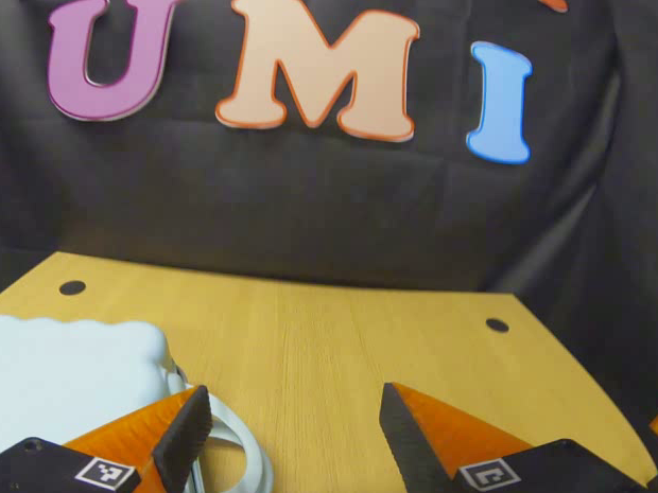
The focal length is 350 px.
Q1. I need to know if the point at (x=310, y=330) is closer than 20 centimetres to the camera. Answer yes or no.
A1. No

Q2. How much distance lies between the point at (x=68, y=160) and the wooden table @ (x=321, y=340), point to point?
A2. 60.3 centimetres

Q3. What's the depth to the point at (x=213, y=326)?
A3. 49.4 centimetres

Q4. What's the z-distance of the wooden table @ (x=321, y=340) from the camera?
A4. 50.9 centimetres

